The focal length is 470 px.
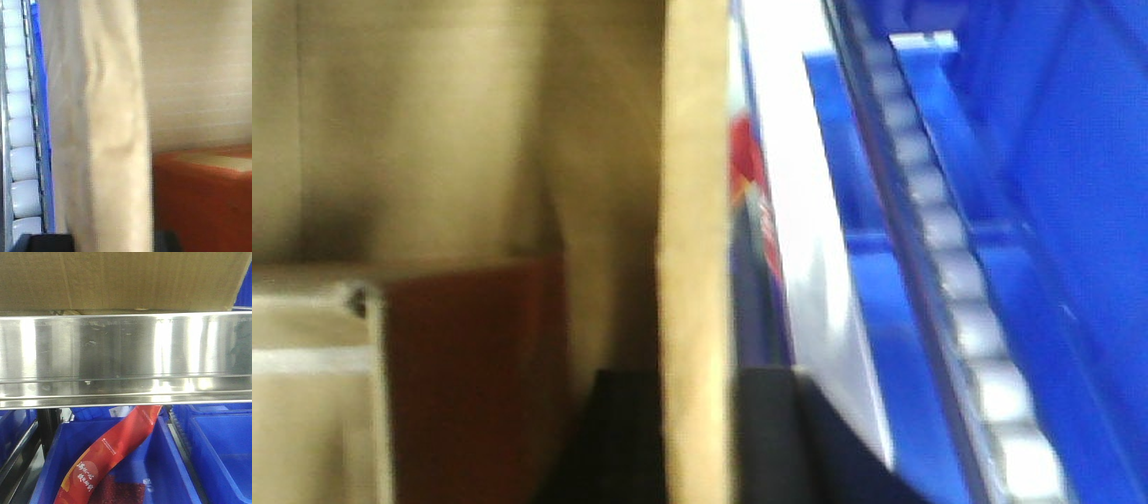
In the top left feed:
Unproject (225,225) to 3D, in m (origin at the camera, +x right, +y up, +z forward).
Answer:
(0.033, -0.034, 0.162)

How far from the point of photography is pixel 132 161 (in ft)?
0.271

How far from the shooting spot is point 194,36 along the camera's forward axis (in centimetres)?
28.2

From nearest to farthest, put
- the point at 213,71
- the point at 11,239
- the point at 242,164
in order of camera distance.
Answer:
the point at 242,164 < the point at 213,71 < the point at 11,239

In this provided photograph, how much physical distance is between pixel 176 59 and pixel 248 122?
0.056 m

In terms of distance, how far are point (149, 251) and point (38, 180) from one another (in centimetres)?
35.0

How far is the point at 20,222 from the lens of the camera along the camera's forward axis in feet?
1.346

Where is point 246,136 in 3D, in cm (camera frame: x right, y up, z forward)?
(6.9, -0.6, 27.8)

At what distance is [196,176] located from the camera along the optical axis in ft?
0.612

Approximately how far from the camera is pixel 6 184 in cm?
42.1

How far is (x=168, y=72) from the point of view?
278mm

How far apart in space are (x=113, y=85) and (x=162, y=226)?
0.158 meters

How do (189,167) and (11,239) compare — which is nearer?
(189,167)

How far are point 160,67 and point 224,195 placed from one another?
0.131m

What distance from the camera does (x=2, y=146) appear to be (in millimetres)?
439

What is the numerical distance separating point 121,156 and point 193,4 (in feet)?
0.719

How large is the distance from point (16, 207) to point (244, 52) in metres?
0.240

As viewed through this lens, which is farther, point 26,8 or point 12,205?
point 26,8

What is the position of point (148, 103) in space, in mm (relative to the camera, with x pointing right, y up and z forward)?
(13, 13, 274)

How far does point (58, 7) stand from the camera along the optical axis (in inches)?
4.56

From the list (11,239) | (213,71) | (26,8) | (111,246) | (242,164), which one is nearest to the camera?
(111,246)

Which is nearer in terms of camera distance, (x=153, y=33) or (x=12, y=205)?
(x=153, y=33)

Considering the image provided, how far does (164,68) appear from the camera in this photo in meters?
0.279
